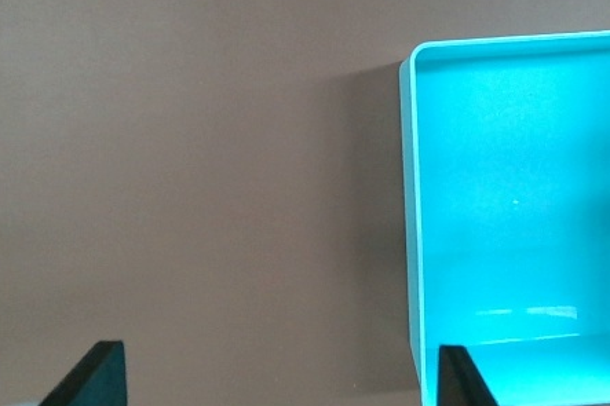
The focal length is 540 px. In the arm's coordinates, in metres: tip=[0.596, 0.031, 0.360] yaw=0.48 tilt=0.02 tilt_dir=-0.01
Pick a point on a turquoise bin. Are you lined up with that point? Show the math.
Turquoise bin: at (555, 147)
Going straight down, the gripper lands at: (299, 177)
Error right in the picture ≈ 0.254 m
Error up in the picture ≈ 0.026 m
Picture right, in the arm's axes = (cos(yaw), sin(yaw)) = (cos(0.48), sin(0.48)) = (0.887, 0.462)
Picture up, in the arm's axes = (-sin(yaw), cos(yaw)) = (-0.462, 0.887)
Move = error right × picture right + error up × picture up = 0.254 × (0.887, 0.462) + 0.026 × (-0.462, 0.887) = (0.213, 0.140) m
Goal = tip + move = (0.596, 0.031) + (0.213, 0.140) = (0.809, 0.171) m
Distance to move = √(0.213² + 0.140²) = 0.255 m
Lined up (within 0.02 m)? 0.255 ≥ 0.02, so no
